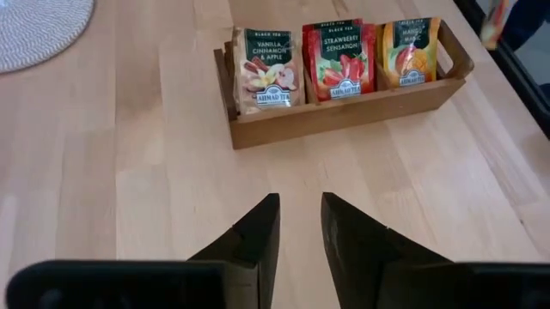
<question>distance camera the orange pack at (408, 52)
Answer in centimeters. Round it. Reply in plain English.</question>
<answer>Roughly 28 cm.</answer>
<question>Move the jaws to point at the orange pack at (408, 52): how far each way, in centimeters? Round it. Reply in plain English.</question>
<answer>It needs 12 cm right and 6 cm up.</answer>
